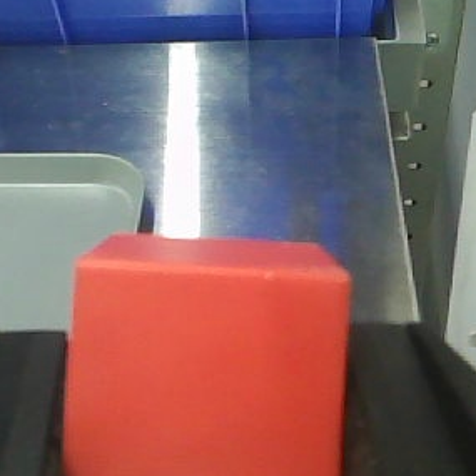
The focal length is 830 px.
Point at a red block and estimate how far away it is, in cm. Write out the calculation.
Pixel: (206, 354)
Edge pixels: (68, 382), (343, 398)
Apparent size = sqrt((343 - 68)^2 + (398 - 382)^2) = 275 px
Physical size: about 3.3 cm
Depth = focal length * physical size / apparent size = 830 * 3.3 / 275 = 10.0 cm
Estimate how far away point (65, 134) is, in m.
0.520
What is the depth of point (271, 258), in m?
0.103
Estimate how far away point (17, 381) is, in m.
0.101
